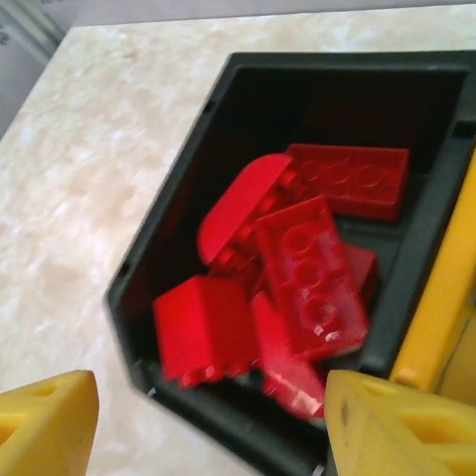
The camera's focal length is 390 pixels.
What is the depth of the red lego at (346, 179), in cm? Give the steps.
True size ≈ 3.6 cm
Opposite edges: (345, 214), (348, 146)
Size in the image = √((348 - 345)² + (214 - 146)²) = 68 px
Depth = focal length · true size / size in the image = 390 · 3.6 / 68 = 20.6 cm
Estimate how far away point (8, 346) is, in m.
0.32
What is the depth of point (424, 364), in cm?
11.1
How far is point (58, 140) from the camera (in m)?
0.40
